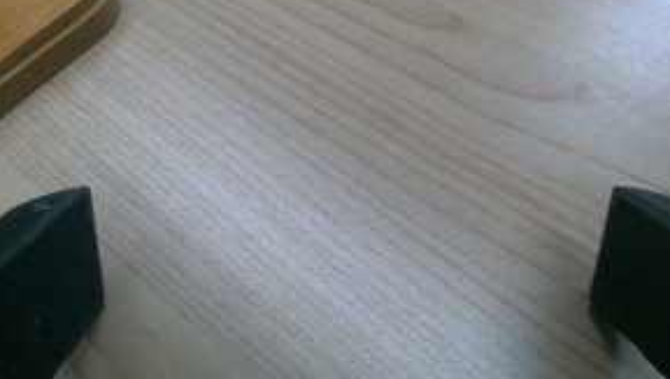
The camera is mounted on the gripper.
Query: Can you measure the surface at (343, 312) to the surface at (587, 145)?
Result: Approx. 0.065 metres
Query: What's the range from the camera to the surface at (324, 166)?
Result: Approx. 0.107 metres
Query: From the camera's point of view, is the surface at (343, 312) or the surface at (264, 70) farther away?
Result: The surface at (264, 70)
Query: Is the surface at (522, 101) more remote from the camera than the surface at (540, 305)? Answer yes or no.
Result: Yes
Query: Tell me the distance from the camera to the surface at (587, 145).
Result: Approx. 0.113 metres
